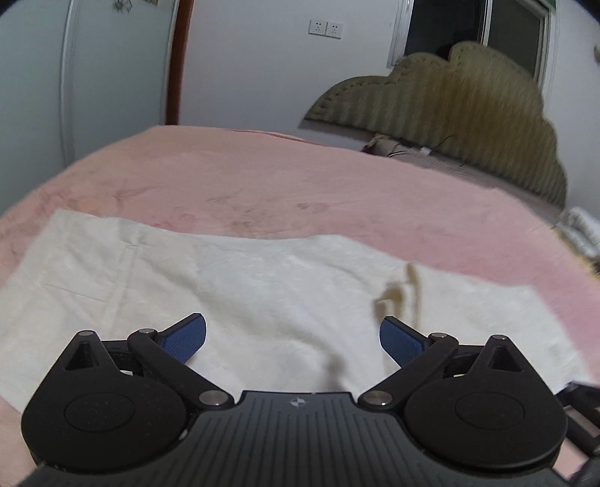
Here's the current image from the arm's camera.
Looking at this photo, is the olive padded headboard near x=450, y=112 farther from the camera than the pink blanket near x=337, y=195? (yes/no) yes
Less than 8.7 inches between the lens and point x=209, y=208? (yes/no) no
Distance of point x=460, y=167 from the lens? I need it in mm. 1341 millimetres
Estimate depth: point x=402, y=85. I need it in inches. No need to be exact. 48 inches
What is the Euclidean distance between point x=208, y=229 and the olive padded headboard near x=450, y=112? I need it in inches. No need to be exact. 61 inches
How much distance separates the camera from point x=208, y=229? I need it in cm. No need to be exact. 32 centimetres
